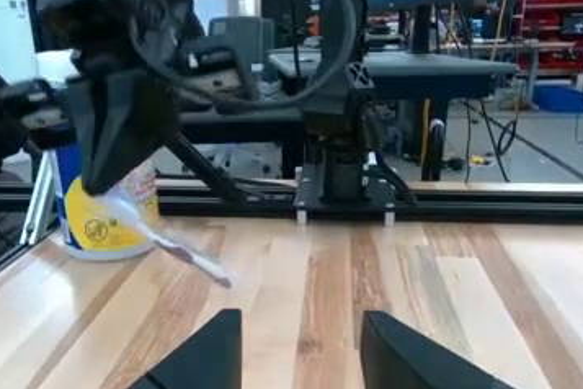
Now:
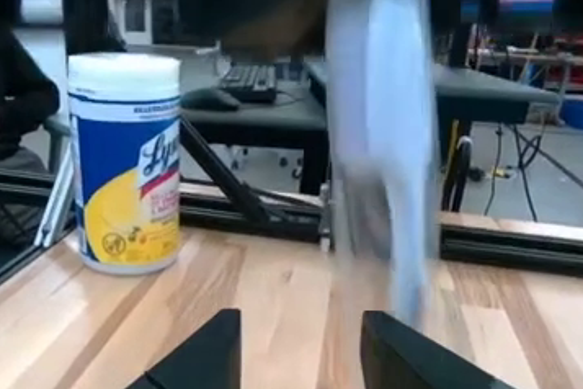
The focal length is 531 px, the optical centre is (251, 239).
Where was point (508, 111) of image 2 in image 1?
[472, 86]
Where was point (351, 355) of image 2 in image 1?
[331, 307]
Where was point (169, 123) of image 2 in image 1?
hidden
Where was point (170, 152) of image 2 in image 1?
hidden
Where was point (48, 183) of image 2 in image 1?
[28, 189]
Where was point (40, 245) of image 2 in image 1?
[25, 244]
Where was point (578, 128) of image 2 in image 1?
[552, 111]
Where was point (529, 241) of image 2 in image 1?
[498, 196]
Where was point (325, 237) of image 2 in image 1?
[301, 210]
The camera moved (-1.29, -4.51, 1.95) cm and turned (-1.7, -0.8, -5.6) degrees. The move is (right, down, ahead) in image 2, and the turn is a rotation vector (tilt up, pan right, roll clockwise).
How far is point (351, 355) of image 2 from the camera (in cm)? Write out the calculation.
Same point in image 1: (331, 307)
Lens distortion: small
Corrected for the turn = (331, 307) rotated by (1.7, 0.8, 5.6) degrees = (332, 299)
Shift in y = 299 - 355 = -56 px
Pixels from centre = 299 - 239 = 60 px
Depth = (focal length * move down - pixels from centre * move ahead) / shift = (531 * (-4.51) - 60 * 1.95) / (-56) = (-2394.81 - 117) / (-56) = -2511.81 / (-56) = 44.9 cm
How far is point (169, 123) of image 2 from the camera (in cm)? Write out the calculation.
Same point in image 1: hidden, so can't triangulate
Depth by eye ≈ 51.0 cm
